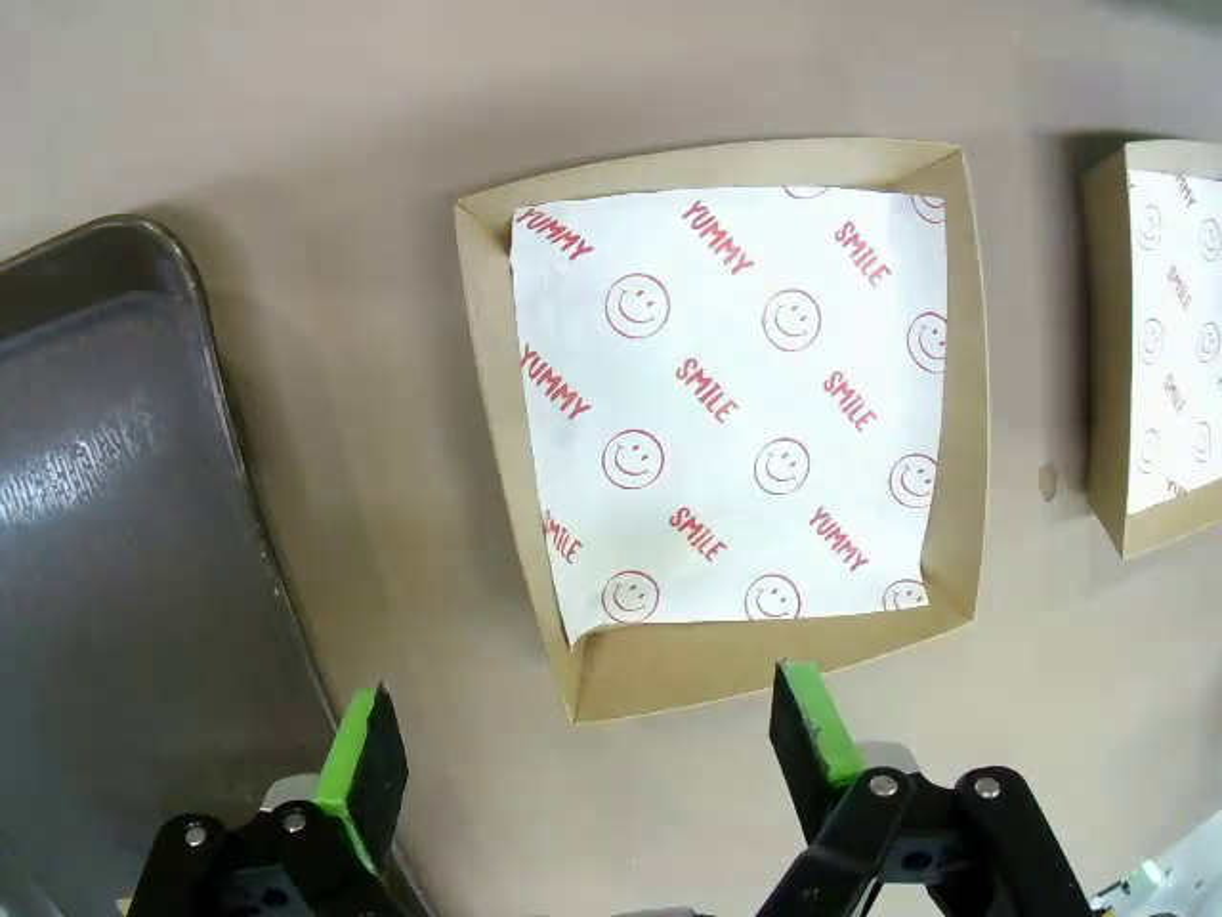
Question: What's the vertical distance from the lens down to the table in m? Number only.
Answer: 0.193

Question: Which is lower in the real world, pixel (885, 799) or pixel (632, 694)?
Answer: pixel (632, 694)

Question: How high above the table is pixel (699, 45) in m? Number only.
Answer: 0.000

